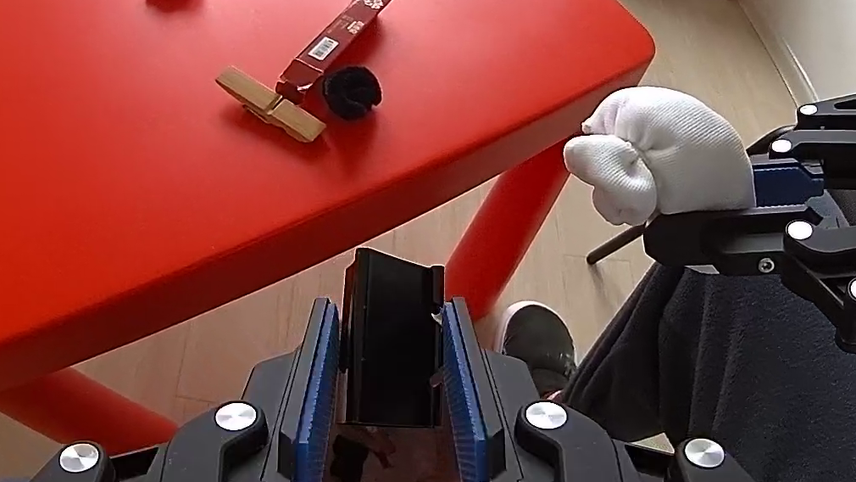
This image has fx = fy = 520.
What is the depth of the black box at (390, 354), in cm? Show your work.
Actual size ≈ 3.9 cm
Edge pixels: (388, 427), (394, 256)
Apparent size = √((394 − 388)² + (427 − 256)²) = 171 px
Distance = focal length × actual size ÷ apparent size = 520 × 3.9 ÷ 171 = 11.9 cm
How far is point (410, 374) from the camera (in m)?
0.112
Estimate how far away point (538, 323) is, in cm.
66.5
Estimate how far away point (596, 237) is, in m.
0.815
